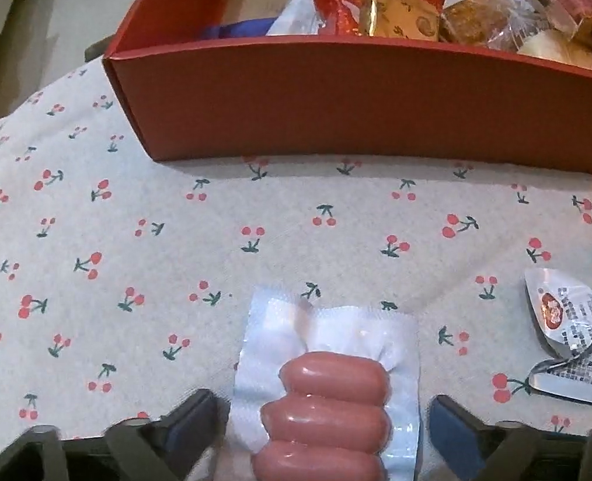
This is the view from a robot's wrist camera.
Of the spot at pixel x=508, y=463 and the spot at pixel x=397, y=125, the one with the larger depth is the spot at pixel x=397, y=125.
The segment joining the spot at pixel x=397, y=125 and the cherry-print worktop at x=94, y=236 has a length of 15.0 cm.
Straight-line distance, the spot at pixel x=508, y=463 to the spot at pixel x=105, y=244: 18.3 cm.
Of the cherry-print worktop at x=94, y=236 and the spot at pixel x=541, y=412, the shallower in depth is the spot at pixel x=541, y=412.
